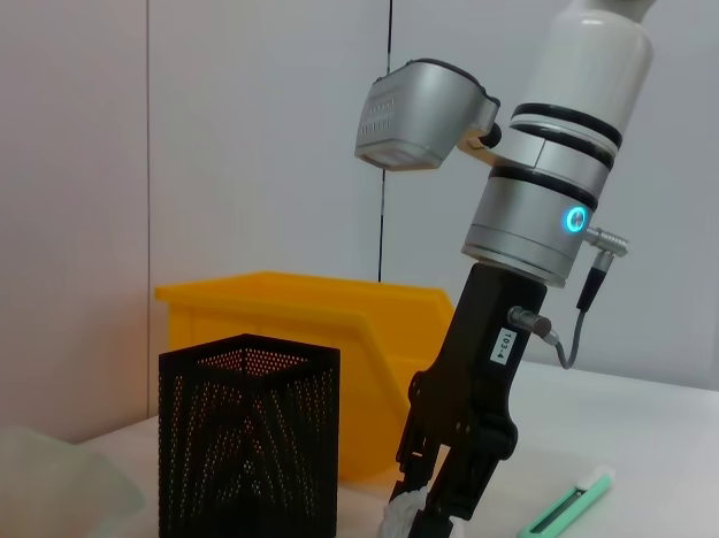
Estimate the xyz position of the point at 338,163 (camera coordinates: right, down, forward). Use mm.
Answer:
(-25, -125, 829)

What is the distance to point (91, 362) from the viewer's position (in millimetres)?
551

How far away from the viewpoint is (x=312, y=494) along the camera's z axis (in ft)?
1.242

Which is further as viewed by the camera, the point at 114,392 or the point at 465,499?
the point at 114,392

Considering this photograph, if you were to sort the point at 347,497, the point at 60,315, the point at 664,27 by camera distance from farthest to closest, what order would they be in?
the point at 664,27 → the point at 60,315 → the point at 347,497

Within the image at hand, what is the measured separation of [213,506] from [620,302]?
23.22 inches

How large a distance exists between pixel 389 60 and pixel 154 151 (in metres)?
0.412

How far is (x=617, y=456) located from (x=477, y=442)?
28.6 cm

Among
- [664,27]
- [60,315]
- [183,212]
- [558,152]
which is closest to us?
[558,152]

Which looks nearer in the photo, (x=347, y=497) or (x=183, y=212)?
(x=347, y=497)

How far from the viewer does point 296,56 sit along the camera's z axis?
73.9 centimetres

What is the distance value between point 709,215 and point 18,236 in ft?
2.195

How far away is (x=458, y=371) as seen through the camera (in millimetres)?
330

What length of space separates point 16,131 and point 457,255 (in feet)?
1.791

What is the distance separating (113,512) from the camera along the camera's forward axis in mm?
334

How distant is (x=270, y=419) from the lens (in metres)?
0.342

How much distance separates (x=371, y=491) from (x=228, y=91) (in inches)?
15.30

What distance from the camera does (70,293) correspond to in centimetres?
52.9

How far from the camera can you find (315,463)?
0.378m

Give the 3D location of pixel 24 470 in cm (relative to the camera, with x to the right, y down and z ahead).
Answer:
(-18.1, 10.9, 38.0)

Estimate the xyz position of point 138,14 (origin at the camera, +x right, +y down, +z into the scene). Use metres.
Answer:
(-0.175, -0.203, 0.560)

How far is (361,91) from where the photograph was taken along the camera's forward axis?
0.855m

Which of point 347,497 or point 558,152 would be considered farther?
point 347,497
